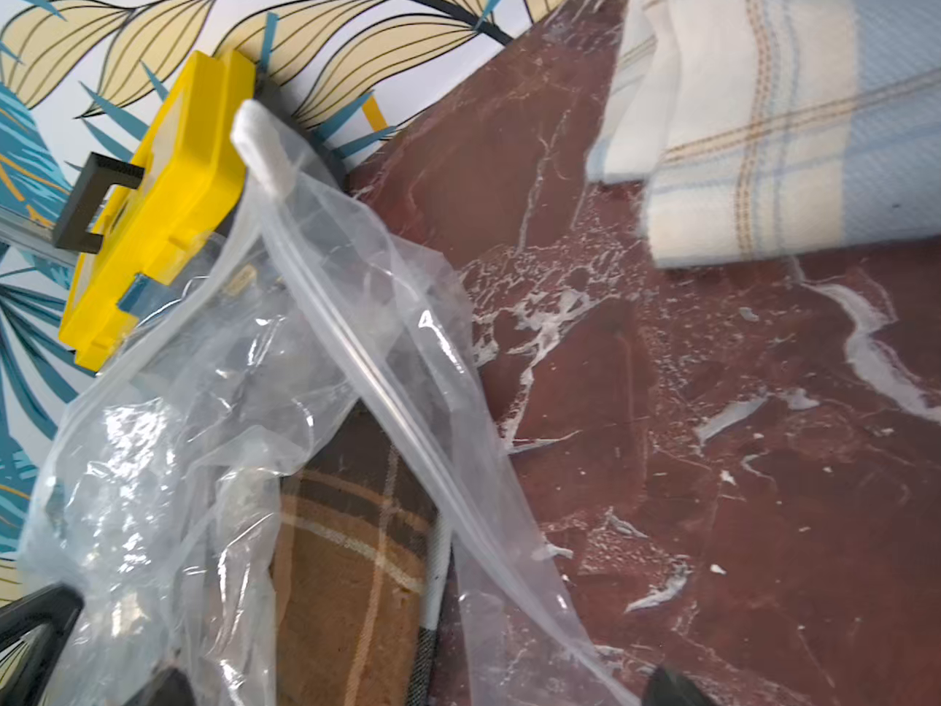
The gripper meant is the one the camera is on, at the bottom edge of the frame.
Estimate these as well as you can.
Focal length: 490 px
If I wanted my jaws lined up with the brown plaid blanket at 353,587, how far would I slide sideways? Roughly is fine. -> 4cm left
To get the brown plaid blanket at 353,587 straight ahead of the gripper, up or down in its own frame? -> down
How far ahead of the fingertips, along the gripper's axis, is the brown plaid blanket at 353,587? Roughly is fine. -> 17cm
